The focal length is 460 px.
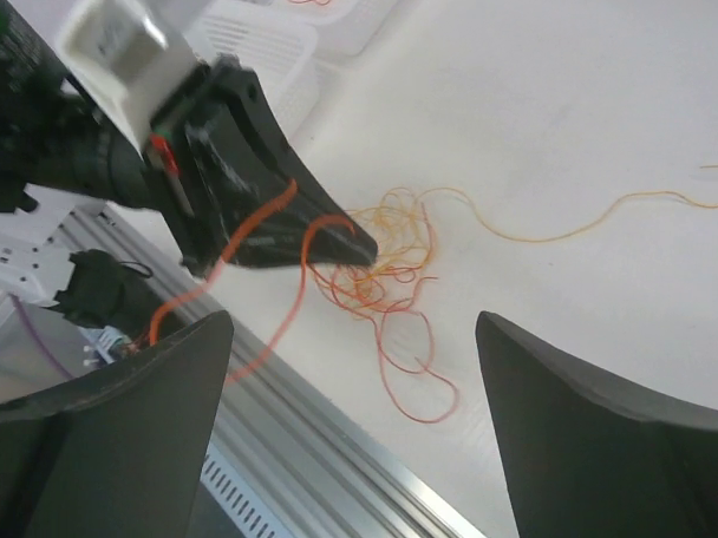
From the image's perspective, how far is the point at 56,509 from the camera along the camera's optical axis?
0.213 feet

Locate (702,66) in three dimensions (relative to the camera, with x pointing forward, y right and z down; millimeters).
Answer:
(527, 396, -234)

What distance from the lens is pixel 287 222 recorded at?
23.5 centimetres

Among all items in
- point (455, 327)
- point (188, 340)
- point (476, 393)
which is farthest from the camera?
point (455, 327)

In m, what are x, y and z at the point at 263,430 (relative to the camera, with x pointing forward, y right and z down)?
(0.535, -0.111, 0.187)

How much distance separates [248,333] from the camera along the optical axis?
0.594m

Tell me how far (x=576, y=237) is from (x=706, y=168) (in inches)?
5.92

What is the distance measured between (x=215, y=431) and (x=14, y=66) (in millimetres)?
461

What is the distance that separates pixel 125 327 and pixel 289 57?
1.500 ft

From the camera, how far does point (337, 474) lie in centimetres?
48.7

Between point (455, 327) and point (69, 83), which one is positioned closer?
point (69, 83)

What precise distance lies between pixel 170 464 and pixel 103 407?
1.34 inches

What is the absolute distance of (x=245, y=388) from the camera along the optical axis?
1.854 feet

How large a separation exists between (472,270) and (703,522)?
47.5 cm

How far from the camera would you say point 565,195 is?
52.2cm

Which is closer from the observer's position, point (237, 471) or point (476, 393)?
point (476, 393)

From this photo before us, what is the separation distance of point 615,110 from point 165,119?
0.535 metres

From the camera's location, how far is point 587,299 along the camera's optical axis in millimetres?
473

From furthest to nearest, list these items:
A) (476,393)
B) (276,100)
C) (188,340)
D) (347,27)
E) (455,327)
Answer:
(347,27)
(276,100)
(455,327)
(476,393)
(188,340)

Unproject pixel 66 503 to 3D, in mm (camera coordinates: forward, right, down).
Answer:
(66, -43, 34)

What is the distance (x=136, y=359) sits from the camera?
0.325 feet

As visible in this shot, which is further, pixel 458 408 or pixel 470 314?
pixel 470 314

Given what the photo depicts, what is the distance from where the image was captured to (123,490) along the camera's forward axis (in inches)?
3.20
